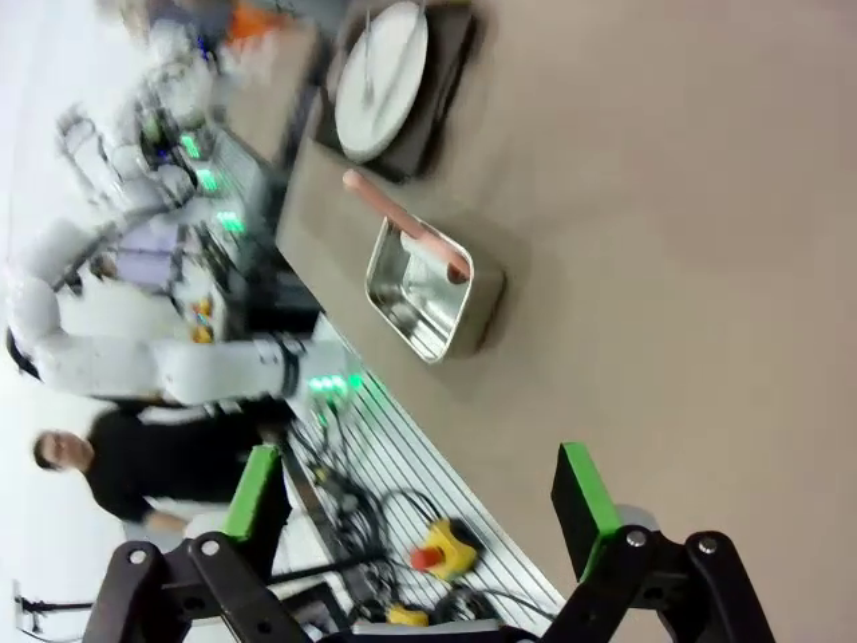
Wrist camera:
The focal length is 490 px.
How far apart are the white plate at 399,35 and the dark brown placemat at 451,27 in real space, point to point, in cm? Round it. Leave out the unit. 12
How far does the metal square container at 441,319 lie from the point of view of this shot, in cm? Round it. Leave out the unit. 58
